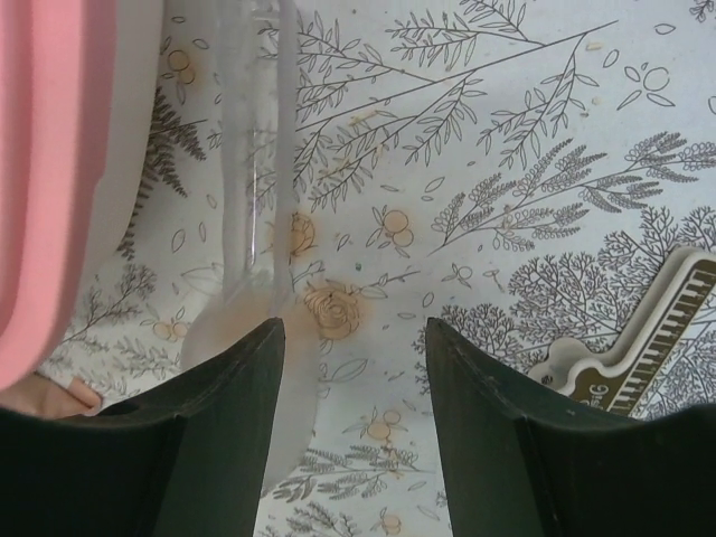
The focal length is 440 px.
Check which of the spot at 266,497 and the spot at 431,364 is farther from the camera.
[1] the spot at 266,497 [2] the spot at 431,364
1
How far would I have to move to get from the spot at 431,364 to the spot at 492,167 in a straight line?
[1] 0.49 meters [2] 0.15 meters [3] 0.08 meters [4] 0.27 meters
3
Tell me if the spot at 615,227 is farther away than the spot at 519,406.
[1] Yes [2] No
1
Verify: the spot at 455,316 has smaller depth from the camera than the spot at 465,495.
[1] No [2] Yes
1
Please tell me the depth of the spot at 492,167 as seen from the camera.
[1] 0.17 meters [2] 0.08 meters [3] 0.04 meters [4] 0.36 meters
1
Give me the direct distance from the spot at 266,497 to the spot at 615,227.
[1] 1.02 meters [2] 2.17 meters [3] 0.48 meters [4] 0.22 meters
4
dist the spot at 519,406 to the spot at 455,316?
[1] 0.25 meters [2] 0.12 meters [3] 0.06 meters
2
